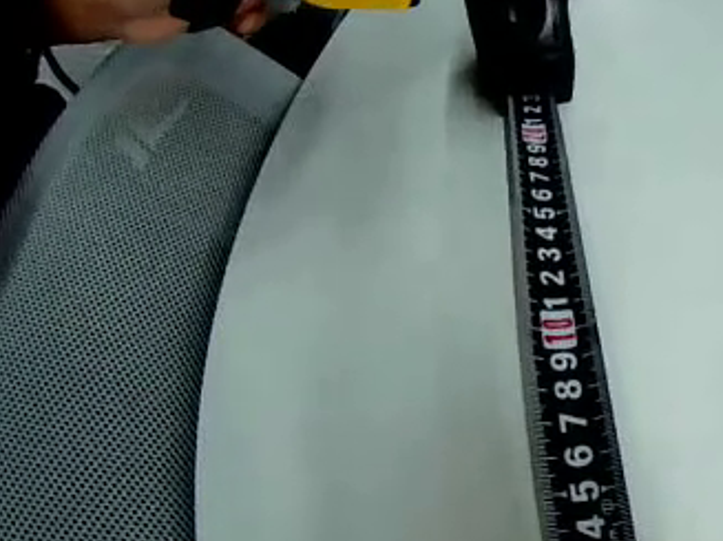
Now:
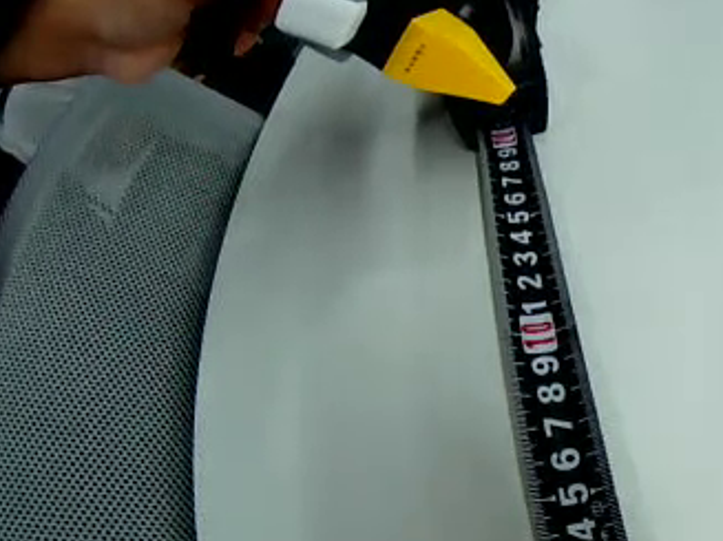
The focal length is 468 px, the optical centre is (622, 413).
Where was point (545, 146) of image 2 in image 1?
[570, 129]
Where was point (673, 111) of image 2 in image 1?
[695, 106]
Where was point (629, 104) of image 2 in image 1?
[654, 97]
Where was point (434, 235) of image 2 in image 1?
[458, 202]
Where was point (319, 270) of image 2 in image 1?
[344, 227]
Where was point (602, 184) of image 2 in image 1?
[622, 168]
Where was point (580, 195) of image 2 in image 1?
[600, 176]
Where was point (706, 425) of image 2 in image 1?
[702, 396]
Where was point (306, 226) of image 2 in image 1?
[334, 186]
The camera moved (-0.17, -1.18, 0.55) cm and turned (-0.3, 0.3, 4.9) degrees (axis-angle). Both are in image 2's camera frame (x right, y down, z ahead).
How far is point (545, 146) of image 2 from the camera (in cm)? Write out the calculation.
Same point in image 1: (570, 129)
Lens distortion: too large to triangulate
Depth ≈ 17.8 cm
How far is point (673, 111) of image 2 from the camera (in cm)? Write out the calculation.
Same point in image 1: (695, 106)
Lens distortion: too large to triangulate
Depth ≈ 18.1 cm
